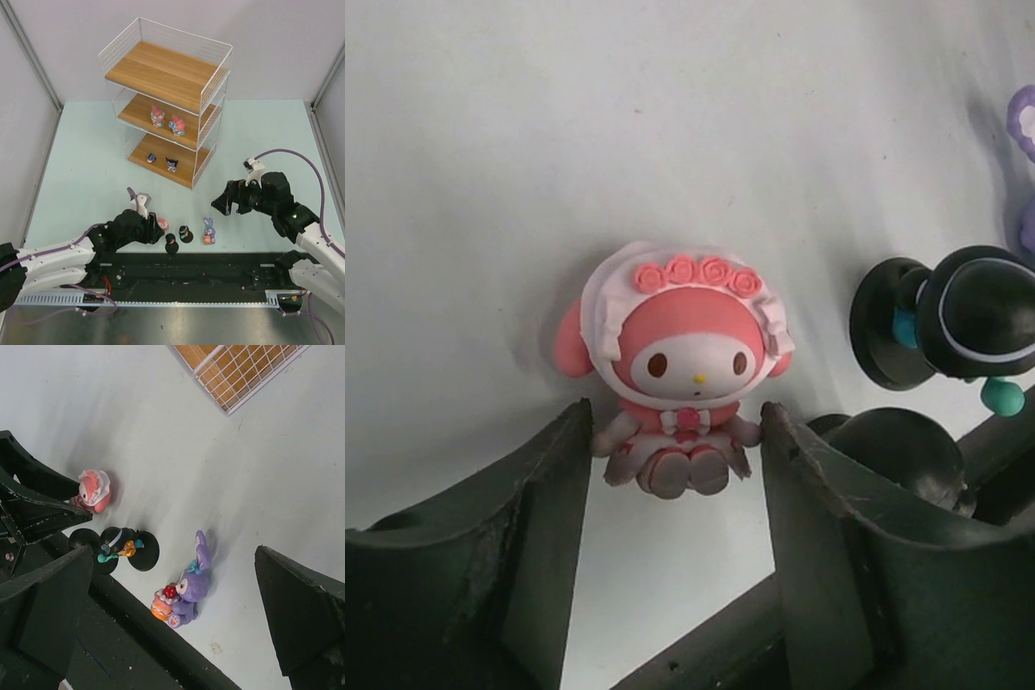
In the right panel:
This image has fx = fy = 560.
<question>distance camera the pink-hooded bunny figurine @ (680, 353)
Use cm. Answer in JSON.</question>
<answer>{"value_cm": 12.5}</answer>
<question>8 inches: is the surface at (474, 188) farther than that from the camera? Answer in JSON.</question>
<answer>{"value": false}</answer>
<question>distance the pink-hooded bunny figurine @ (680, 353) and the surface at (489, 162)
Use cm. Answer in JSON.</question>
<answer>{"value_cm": 6.9}</answer>
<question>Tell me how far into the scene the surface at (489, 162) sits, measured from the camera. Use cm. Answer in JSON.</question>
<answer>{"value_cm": 14.0}</answer>
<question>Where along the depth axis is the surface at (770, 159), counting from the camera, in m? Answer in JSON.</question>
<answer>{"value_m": 0.175}</answer>
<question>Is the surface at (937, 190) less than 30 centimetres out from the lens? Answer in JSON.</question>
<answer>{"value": true}</answer>
